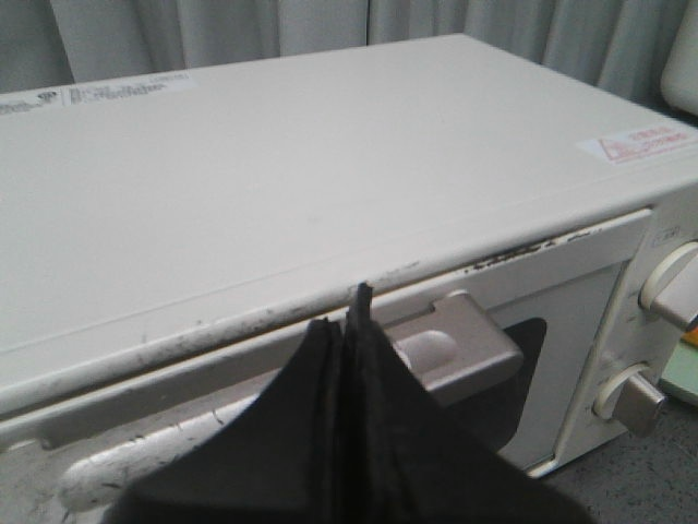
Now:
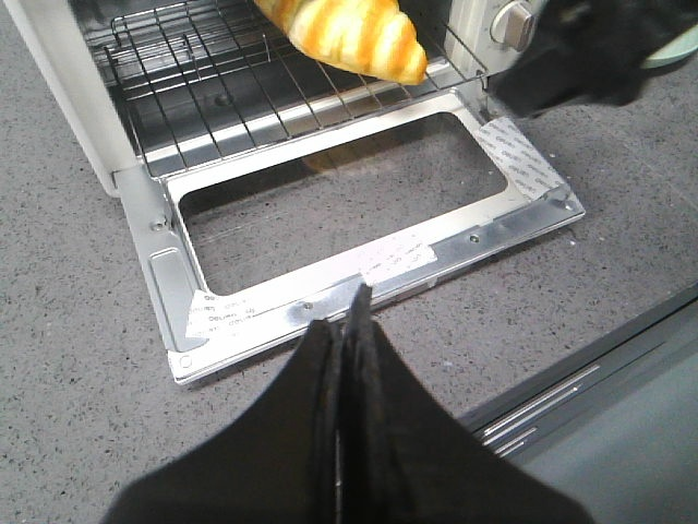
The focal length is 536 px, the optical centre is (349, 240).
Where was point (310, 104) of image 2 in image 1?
out of view
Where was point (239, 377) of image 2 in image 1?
out of view
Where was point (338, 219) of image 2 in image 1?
out of view
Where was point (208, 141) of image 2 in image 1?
out of view
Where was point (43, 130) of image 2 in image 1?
out of view
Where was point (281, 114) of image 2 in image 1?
out of view
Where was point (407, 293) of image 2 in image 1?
out of view
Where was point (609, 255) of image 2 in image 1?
out of view
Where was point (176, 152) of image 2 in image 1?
out of view
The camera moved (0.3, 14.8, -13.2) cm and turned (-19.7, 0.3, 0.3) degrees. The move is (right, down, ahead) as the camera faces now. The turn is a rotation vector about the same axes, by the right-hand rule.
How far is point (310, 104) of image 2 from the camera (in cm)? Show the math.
Match in image 1: out of view, so can't triangulate
Estimated depth ≈ 41.2 cm
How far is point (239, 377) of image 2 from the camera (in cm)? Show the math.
Match in image 1: out of view, so can't triangulate
Estimated depth ≈ 33.2 cm
